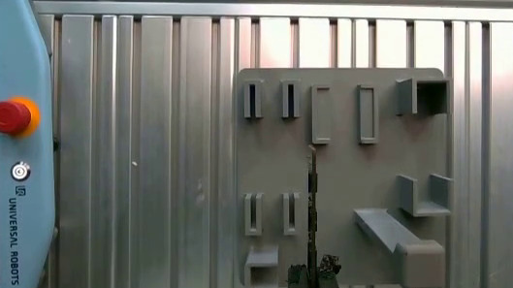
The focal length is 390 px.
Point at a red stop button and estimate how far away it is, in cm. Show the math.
Location: (10, 116)
Opposite edges: (10, 101), (10, 134)
Size in the image = 134 − 101 = 33 px
Real size ≈ 2.8 cm
Depth = focal length × real size / size in the image = 390 × 2.8 / 33 = 33.1 cm
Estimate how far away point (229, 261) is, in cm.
38.4
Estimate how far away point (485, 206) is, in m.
0.392
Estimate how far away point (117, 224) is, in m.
0.381
